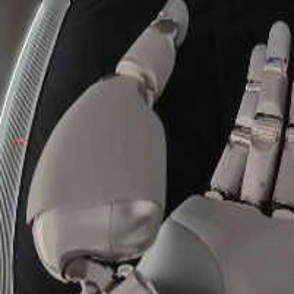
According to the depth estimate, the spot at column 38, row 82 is 5.6 ft from the camera.
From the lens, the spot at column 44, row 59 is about 5.6 ft away.
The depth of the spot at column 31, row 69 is 5.4 ft.
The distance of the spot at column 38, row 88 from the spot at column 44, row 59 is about 0.7 ft.
